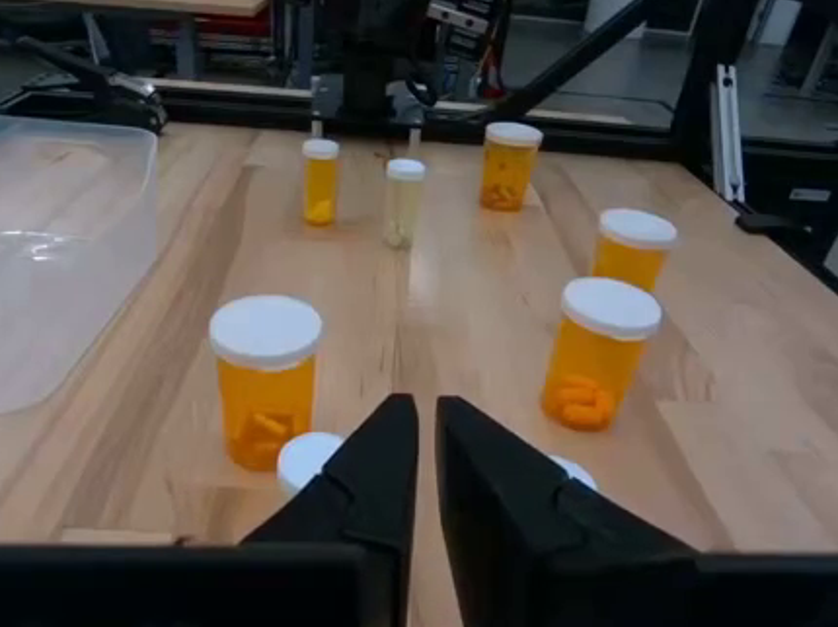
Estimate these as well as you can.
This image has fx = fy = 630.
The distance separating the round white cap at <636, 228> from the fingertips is 305 mm.
